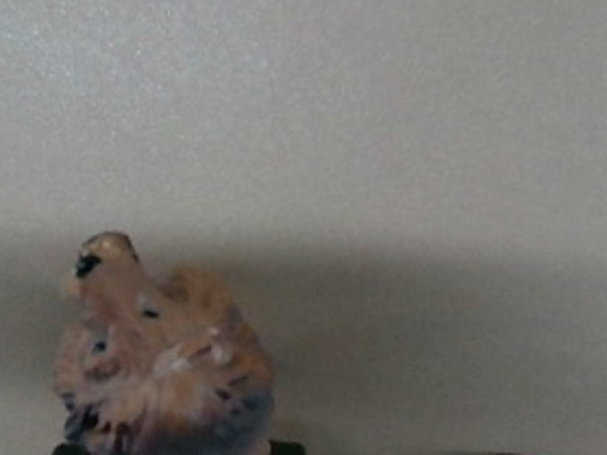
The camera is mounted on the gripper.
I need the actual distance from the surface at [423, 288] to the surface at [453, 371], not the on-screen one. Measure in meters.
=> Approximately 0.02 meters.
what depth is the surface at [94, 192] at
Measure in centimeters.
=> Approximately 18 centimeters.
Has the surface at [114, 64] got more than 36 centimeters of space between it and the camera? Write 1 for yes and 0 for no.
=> 0
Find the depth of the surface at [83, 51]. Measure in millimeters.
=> Approximately 180 millimeters.
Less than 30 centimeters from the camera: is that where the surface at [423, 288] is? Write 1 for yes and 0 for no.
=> 1
